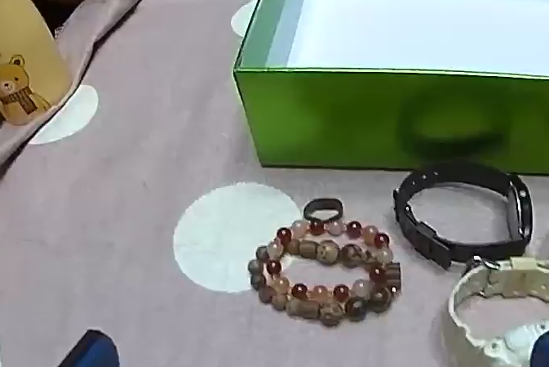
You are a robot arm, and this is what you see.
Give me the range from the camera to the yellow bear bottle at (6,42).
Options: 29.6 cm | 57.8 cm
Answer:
29.6 cm
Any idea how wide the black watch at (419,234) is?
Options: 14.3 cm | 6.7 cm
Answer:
6.7 cm
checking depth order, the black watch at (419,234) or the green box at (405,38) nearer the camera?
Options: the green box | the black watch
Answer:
the black watch
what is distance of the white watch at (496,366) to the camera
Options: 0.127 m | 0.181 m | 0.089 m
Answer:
0.181 m
